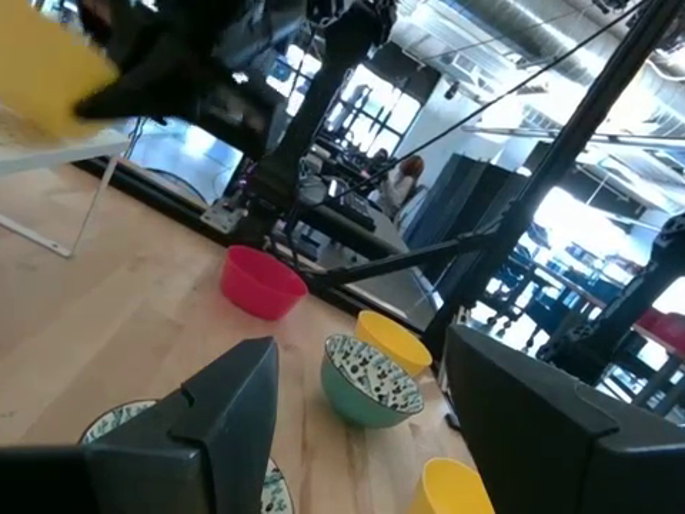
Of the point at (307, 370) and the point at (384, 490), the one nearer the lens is the point at (384, 490).
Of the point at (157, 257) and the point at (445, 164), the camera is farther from the point at (445, 164).
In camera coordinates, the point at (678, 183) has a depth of 476.8 cm.
